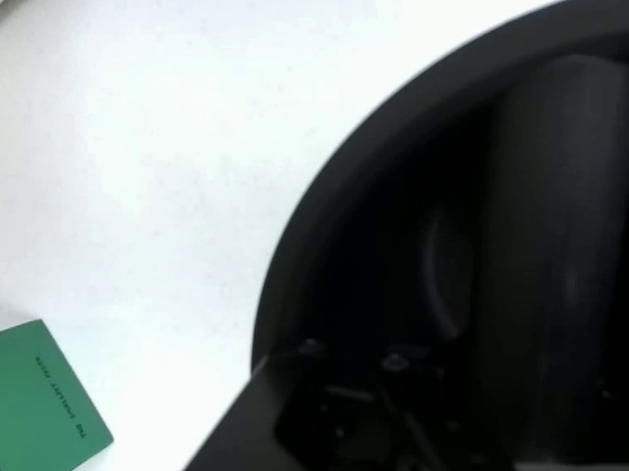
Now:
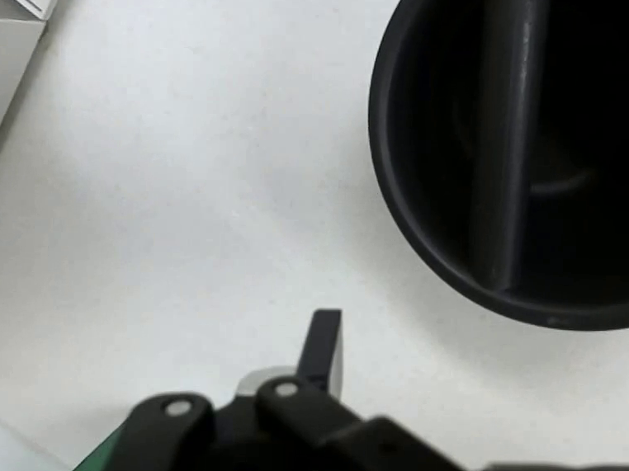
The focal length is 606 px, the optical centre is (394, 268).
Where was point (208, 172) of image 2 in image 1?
[204, 120]
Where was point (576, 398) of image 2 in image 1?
out of view
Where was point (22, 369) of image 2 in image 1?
out of view
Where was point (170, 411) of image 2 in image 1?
on the gripper
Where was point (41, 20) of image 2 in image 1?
out of view
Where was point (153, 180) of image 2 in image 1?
[149, 104]
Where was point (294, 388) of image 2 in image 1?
on the gripper
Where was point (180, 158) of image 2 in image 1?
[183, 94]
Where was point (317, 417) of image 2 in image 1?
on the gripper
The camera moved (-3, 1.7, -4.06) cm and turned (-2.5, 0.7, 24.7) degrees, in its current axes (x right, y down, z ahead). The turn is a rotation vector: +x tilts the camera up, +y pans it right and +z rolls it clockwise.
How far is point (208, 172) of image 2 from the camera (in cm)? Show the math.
Match in image 1: (204, 120)
Lens distortion: small
Corrected for the turn = (204, 120) rotated by (2.5, -0.7, -24.7) degrees = (144, 188)
Disparity in x = 144 - 208 = -64 px
Pixels from centre = 144 - 394 = -250 px
Depth = (focal length * move right - pixels from centre * move ahead) / disparity = (606 * (-3) - (-250) * (-4.06)) / (-64) = (-1818 - 1015) / (-64) = -2833 / (-64) = 44.3 cm
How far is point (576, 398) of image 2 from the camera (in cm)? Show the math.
Match in image 1: out of view, so can't triangulate
Depth ≈ 45.7 cm
